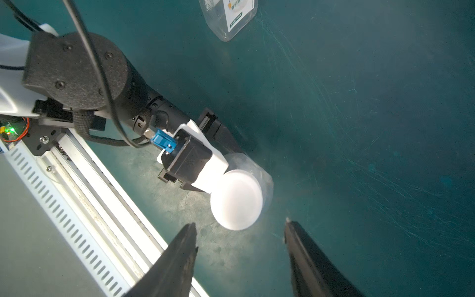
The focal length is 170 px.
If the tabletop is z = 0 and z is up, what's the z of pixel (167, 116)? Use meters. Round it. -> 0.10m
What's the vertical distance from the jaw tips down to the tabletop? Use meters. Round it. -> 0.20m
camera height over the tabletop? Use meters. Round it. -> 0.30m
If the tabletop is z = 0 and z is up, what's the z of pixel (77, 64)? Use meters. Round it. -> 0.17m
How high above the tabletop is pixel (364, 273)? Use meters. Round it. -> 0.00m
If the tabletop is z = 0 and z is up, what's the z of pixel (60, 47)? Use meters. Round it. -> 0.17m
